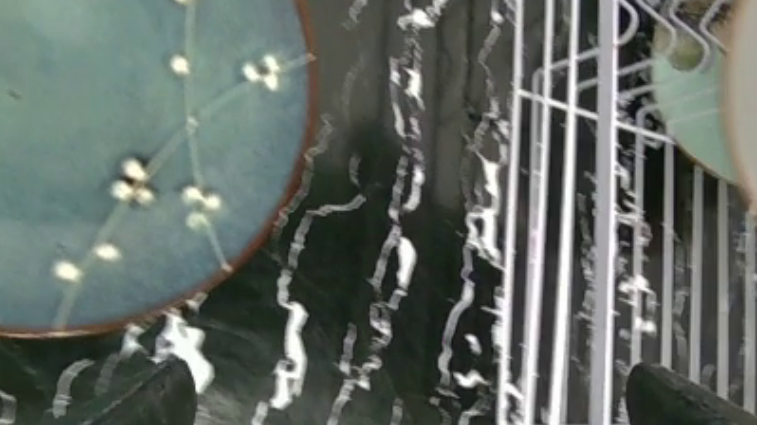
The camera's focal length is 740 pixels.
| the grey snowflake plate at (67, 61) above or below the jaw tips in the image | above |
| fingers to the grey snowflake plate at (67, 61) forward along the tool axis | 167 millimeters |
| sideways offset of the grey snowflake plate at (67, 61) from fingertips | 138 millimeters left |
